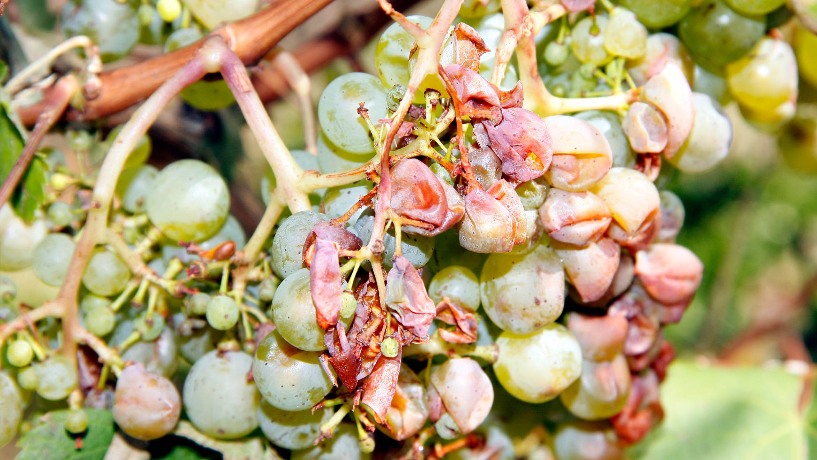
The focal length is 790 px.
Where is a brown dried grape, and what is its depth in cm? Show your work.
Position in the image: (577, 154)
Edges: (566, 115), (585, 189)
Size in the image = √((585 - 566)² + (189 - 115)²) = 76 px
Physical size ≈ 1.2 cm
Distance from the camera = focal length · physical size / size in the image = 790 · 1.2 / 76 = 12.5 cm
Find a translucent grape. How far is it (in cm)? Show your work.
Position in the image: (523, 290)
Edges: (483, 308), (563, 272)
Size in the image = √((563 - 483)² + (308 - 272)²) = 88 px
Physical size ≈ 1.5 cm
Distance from the camera = focal length · physical size / size in the image = 790 · 1.5 / 88 = 13.5 cm
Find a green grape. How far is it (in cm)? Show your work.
Position in the image: (537, 363)
Edges: (496, 373), (581, 352)
Size in the image = √((581 - 496)² + (373 - 352)²) = 88 px
Physical size ≈ 1.6 cm
Distance from the camera = focal length · physical size / size in the image = 790 · 1.6 / 88 = 14.4 cm
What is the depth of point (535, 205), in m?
0.131
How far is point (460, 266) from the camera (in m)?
0.138
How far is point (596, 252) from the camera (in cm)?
13.7
